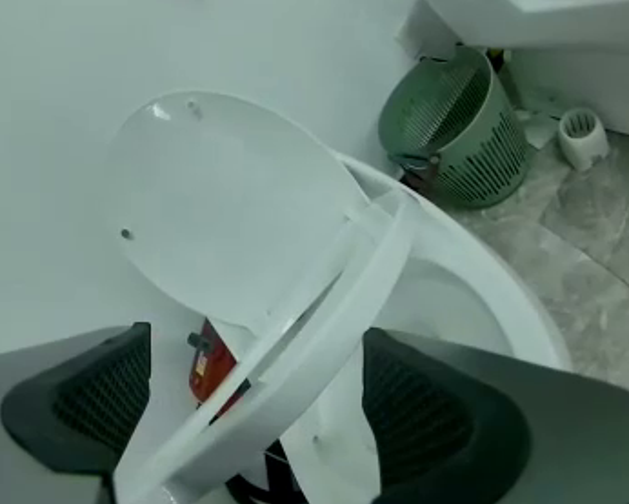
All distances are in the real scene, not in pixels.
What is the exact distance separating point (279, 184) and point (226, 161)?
9.0cm

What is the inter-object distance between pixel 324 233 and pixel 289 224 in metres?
0.06

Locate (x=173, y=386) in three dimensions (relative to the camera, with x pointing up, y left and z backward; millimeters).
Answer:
(-475, 446, -829)

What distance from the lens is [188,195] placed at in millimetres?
400

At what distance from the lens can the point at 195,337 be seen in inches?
27.36

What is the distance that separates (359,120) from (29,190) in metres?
1.05

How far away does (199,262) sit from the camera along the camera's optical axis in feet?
1.48

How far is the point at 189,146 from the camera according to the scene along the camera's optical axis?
36.5cm

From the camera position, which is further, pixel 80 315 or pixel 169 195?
pixel 80 315

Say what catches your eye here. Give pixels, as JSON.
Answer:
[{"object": "seat", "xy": [335, 299]}]

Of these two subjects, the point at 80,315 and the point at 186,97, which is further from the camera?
the point at 80,315

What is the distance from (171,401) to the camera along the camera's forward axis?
0.78 m

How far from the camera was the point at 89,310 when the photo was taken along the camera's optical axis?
30.10 inches

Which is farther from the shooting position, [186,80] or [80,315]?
[80,315]

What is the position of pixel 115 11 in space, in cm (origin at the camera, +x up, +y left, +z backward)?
(57.5, 46.1, -38.7)

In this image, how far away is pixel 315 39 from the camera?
1.946 feet

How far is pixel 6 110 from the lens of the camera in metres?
0.39

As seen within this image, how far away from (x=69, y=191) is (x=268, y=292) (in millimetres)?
689
